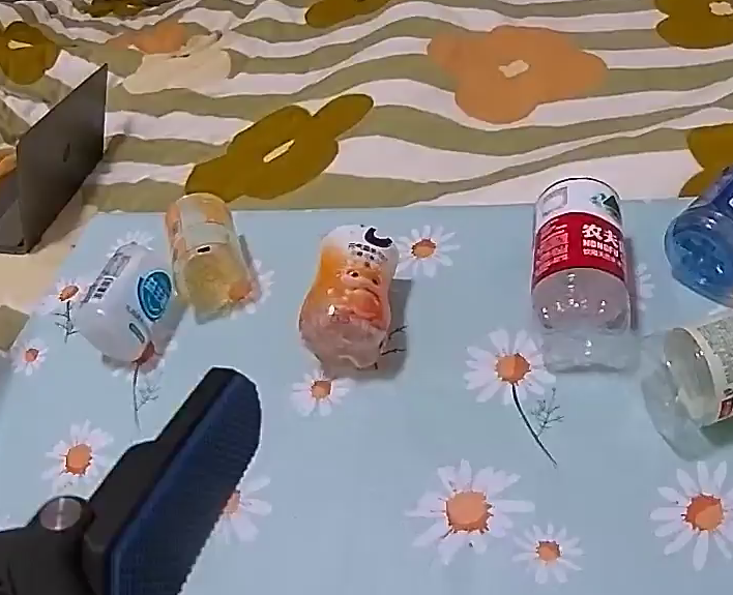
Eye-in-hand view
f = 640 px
<question>What's the front-to-back distance from the surface at (71, 524) to the surface at (360, 456), relative to the camera?</question>
<answer>about 31.5 centimetres</answer>
<question>What is the distance between the surface at (81, 341) and the surface at (81, 284), measured point to point?</question>
<answer>about 7.4 centimetres</answer>
<question>Find the distance between the surface at (664, 141) and the surface at (78, 517).</question>
<answer>about 70.6 centimetres</answer>
<question>How much more distant from the viewpoint is the surface at (81, 341) than the surface at (78, 517)?</question>
<answer>about 43.7 centimetres</answer>
<question>Give the depth of the surface at (677, 477) relative to the camera.</question>
<answer>about 32.8 centimetres</answer>
<question>Is it more than 100 centimetres from the camera to the surface at (664, 141)? Write 1 for yes and 0 for no.</question>
<answer>0</answer>
<question>Checking: how far is the surface at (81, 284) from my camera right now?</question>
<answer>about 56.7 centimetres</answer>
